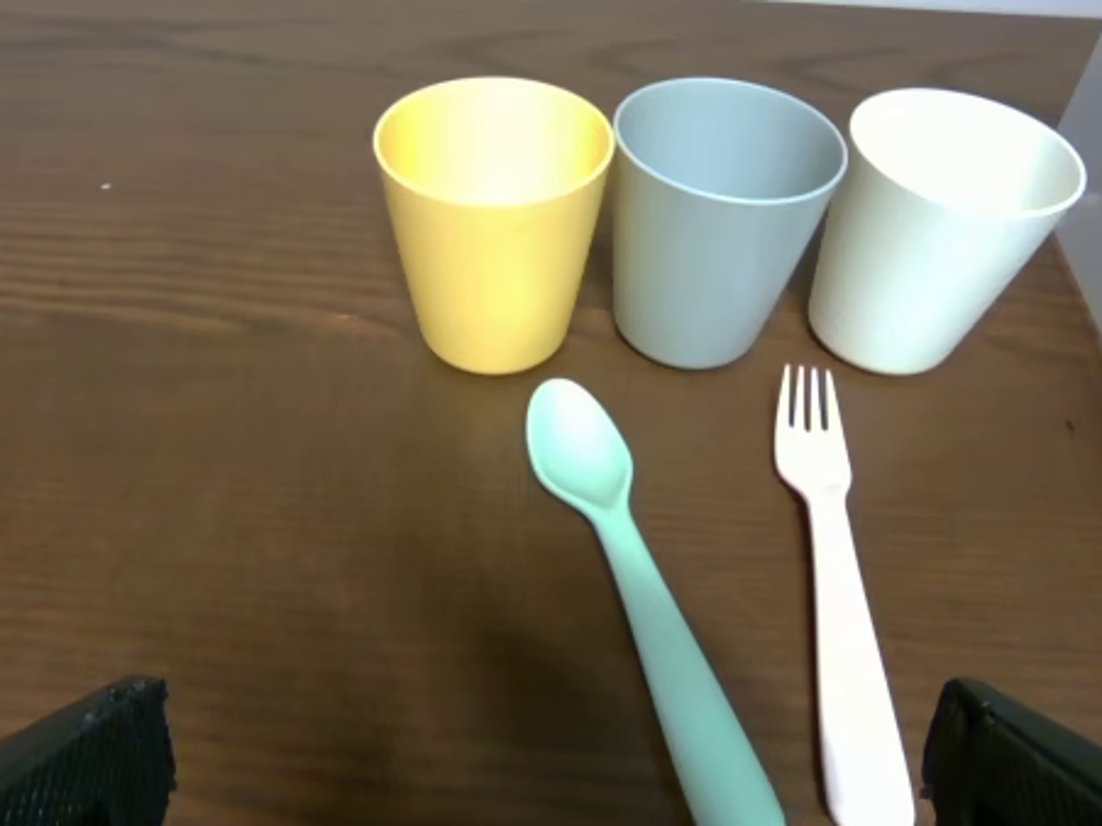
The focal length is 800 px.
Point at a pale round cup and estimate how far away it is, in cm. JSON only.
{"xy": [976, 211], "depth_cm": 23.9}
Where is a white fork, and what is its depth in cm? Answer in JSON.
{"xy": [866, 783], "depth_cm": 20.2}
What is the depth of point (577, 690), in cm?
22.2
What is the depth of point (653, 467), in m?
0.273
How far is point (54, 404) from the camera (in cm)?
27.9
